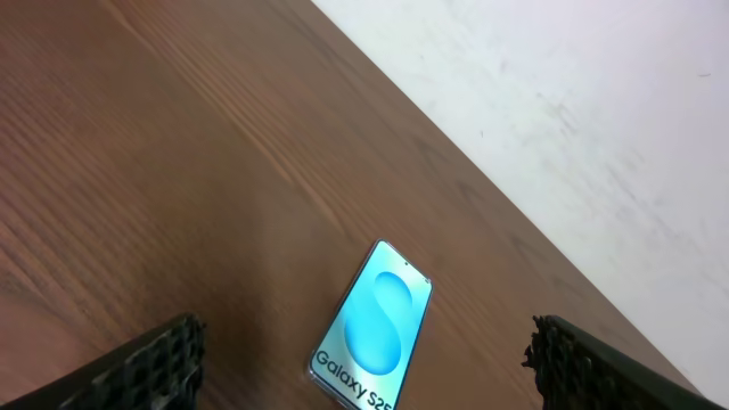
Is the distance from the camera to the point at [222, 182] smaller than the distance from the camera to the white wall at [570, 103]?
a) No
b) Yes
b
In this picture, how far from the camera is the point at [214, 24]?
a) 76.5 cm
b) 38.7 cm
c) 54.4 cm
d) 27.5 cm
b
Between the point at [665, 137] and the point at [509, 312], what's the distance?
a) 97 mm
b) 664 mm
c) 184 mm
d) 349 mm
d
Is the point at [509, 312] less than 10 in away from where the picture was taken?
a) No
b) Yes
a
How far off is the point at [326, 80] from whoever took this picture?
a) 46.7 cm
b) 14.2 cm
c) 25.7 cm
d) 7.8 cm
a
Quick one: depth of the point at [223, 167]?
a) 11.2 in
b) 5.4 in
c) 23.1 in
a
